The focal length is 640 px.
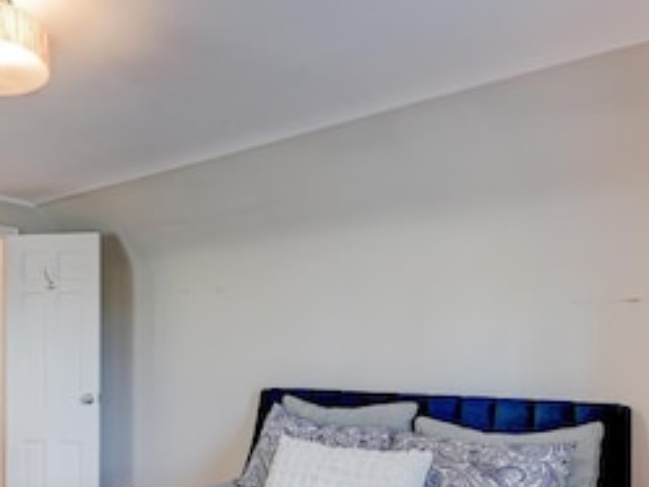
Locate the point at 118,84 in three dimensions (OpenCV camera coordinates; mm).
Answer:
(-841, -622, 2579)

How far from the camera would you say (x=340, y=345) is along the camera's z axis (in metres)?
3.12

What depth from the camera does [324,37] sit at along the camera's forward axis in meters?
2.38

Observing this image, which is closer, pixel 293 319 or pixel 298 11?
pixel 298 11

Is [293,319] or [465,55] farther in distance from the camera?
[293,319]

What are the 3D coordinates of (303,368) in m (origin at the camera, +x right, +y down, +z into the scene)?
(-0.12, 0.64, 3.19)

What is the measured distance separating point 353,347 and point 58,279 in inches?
74.4

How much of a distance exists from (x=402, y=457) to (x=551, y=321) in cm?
81

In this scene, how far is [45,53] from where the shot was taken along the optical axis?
1.86 meters

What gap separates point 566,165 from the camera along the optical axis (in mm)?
2767

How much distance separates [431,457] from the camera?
2.37 meters

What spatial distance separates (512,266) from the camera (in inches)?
110

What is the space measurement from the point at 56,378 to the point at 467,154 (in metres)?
2.56

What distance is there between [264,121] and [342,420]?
1422 millimetres

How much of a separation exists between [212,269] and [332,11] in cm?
172

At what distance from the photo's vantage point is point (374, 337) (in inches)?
120

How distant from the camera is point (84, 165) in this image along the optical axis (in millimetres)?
3528

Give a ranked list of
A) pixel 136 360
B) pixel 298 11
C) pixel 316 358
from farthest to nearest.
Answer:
pixel 136 360 → pixel 316 358 → pixel 298 11

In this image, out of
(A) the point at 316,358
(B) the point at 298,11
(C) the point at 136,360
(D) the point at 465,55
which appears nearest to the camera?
(B) the point at 298,11

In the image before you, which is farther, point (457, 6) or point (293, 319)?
point (293, 319)

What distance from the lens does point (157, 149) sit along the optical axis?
3.41 metres

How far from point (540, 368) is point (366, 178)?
1.12 meters

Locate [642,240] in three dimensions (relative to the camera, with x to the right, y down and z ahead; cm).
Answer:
(107, 3, 261)
